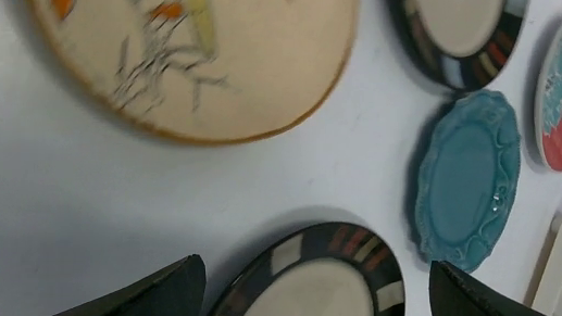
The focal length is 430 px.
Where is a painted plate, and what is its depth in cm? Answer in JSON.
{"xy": [192, 39], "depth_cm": 23.4}
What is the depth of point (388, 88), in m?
0.362
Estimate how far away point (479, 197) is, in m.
0.497
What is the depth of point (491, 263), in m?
0.574
